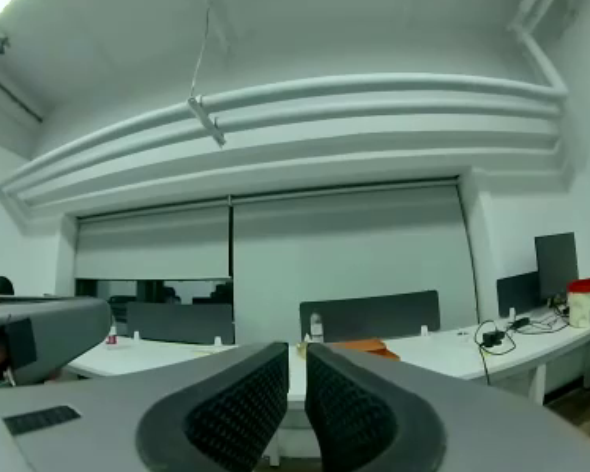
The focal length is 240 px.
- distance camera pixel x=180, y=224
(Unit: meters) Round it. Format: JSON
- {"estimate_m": 1.93}
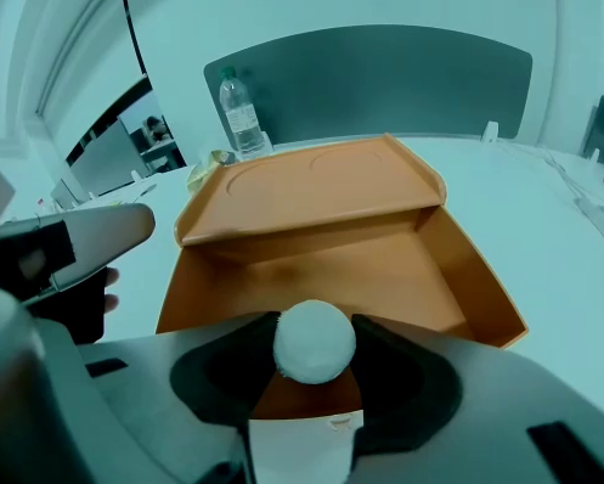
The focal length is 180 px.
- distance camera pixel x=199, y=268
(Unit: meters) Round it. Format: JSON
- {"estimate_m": 0.18}
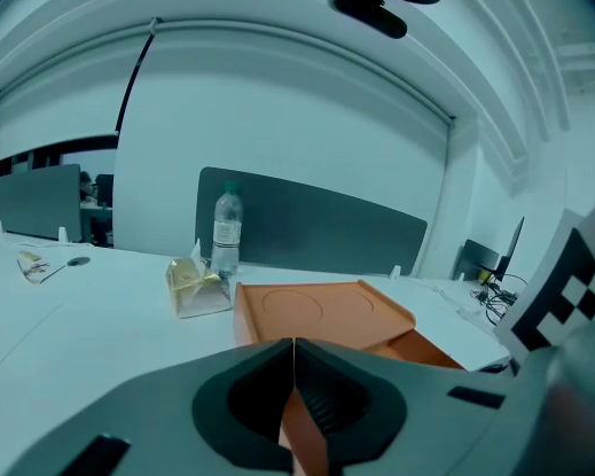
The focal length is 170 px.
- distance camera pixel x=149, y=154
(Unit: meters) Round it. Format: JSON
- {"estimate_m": 0.57}
